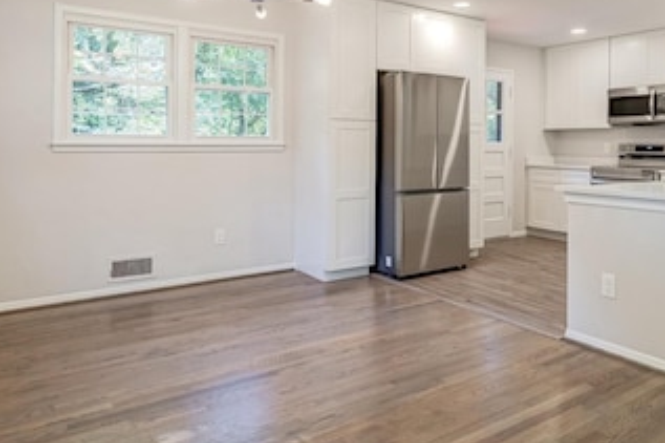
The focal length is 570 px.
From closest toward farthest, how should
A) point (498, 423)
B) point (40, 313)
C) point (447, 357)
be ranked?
point (498, 423) → point (447, 357) → point (40, 313)

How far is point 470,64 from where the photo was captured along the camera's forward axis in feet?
18.4

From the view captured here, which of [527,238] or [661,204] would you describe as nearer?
[661,204]

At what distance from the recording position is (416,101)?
4.92 m

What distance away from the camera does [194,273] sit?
5.04m

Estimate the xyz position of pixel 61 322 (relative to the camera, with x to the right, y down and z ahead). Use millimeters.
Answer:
(-1765, 634, 4170)

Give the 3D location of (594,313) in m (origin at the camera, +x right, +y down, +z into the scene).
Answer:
(1.54, 0.53, 3.24)

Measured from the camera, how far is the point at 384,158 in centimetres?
507

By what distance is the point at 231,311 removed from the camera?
428cm

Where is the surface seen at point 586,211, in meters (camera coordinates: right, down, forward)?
(1.49, -0.06, 3.18)

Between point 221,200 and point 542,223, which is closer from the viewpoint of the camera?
point 221,200

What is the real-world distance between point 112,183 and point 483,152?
3767 millimetres

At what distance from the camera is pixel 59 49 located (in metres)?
4.31

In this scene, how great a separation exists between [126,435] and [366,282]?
8.85ft

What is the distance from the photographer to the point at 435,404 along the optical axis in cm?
273

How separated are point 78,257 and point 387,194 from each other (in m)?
2.48

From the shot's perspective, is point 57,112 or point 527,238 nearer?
point 57,112

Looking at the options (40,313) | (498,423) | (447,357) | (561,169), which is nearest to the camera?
(498,423)

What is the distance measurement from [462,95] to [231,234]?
2470 mm

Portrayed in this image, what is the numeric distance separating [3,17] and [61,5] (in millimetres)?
380

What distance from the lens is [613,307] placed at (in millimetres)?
3127

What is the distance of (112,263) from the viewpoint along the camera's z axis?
472cm

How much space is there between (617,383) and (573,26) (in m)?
4.27
